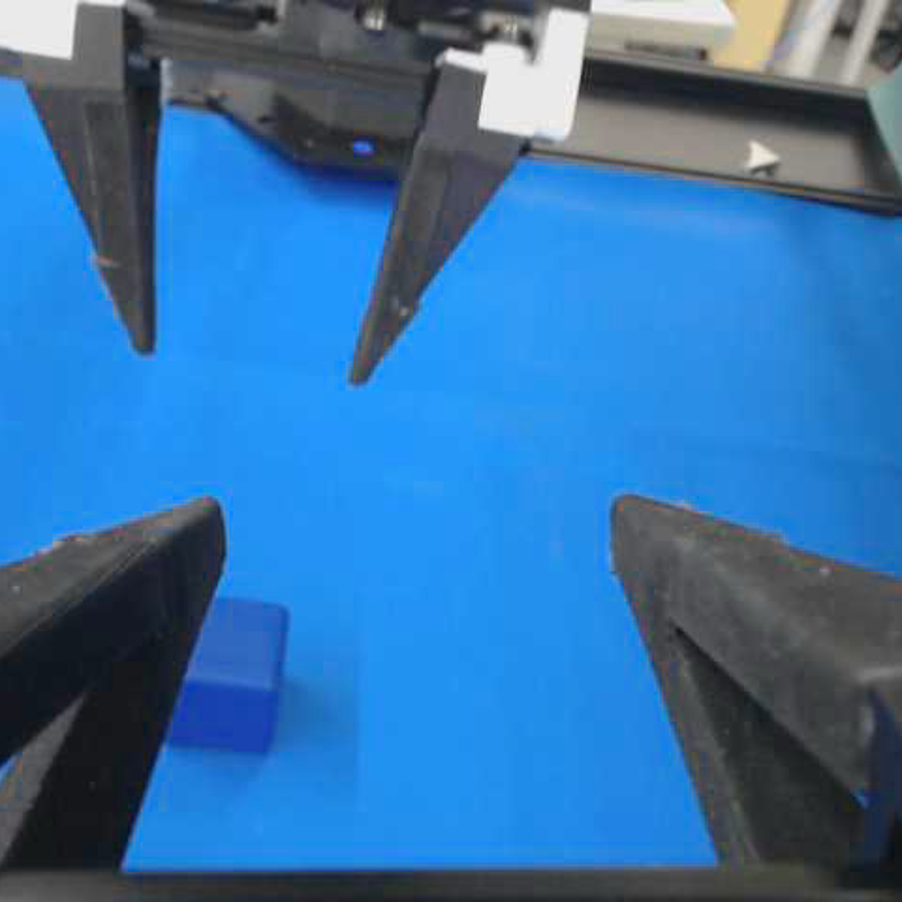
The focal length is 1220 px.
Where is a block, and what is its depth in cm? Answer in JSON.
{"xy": [228, 703], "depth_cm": 40.6}
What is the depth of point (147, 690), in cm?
13.1
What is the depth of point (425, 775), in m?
0.441
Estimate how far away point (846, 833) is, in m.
0.115
